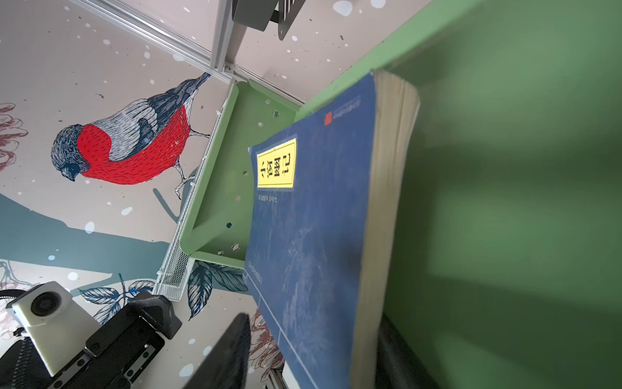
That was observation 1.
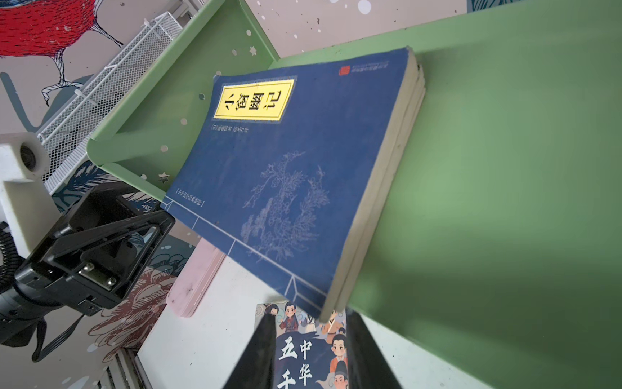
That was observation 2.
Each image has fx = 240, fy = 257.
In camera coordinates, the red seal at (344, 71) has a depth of 14.1 centimetres.
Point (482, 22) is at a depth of 15.2 centimetres.
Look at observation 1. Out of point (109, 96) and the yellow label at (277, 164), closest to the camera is the yellow label at (277, 164).
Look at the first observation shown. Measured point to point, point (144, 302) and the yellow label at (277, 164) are 23.8 centimetres apart.
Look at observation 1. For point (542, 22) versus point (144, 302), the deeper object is point (144, 302).
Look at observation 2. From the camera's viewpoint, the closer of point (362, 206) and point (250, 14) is point (362, 206).
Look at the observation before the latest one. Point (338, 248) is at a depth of 9.7 centimetres.
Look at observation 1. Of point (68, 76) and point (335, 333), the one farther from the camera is point (68, 76).
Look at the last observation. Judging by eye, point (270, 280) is 12.0 centimetres from the camera.
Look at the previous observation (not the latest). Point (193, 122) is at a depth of 64.5 centimetres.
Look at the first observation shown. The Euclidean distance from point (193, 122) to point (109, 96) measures 18.5 centimetres.
